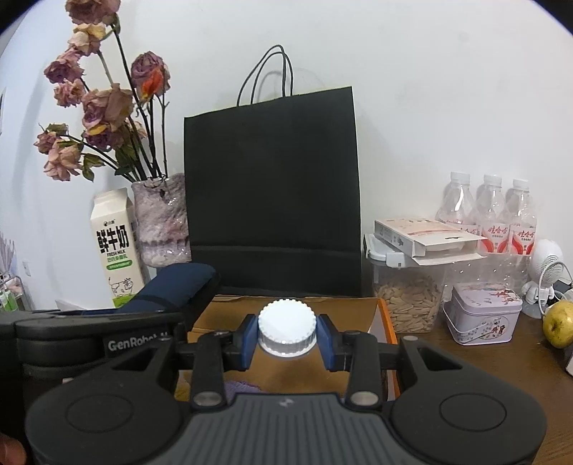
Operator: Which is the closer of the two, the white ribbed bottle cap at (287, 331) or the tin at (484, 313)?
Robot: the white ribbed bottle cap
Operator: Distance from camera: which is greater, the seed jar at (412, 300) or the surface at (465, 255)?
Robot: the seed jar at (412, 300)
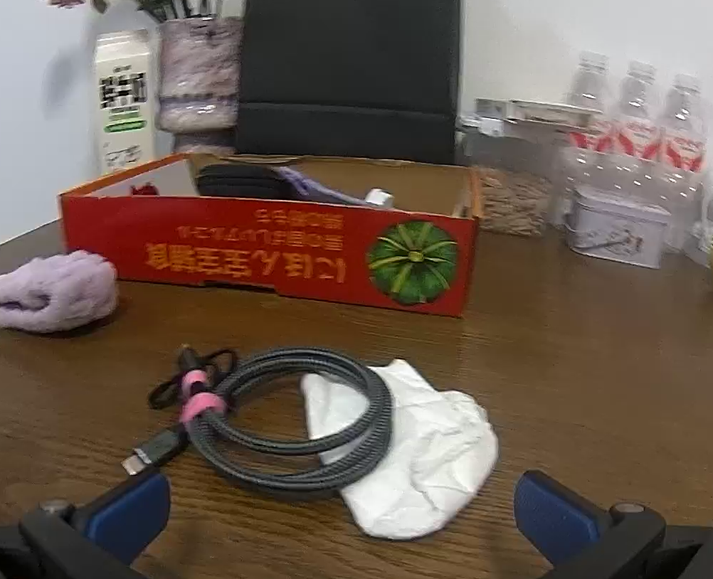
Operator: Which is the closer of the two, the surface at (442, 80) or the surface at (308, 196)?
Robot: the surface at (308, 196)
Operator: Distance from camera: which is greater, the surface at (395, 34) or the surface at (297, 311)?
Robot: the surface at (395, 34)
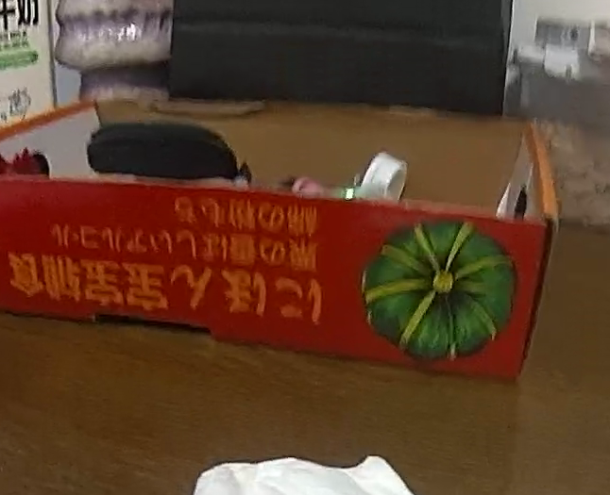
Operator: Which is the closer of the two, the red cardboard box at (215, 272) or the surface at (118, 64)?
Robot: the red cardboard box at (215, 272)
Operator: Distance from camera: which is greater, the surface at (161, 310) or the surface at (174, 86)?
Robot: the surface at (174, 86)
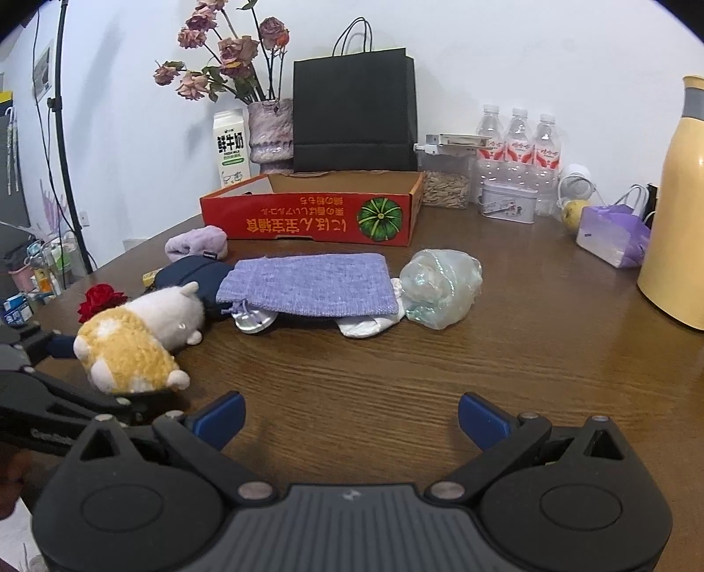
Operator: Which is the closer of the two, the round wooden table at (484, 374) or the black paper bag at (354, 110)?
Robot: the round wooden table
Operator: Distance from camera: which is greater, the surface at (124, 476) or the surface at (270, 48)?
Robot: the surface at (270, 48)
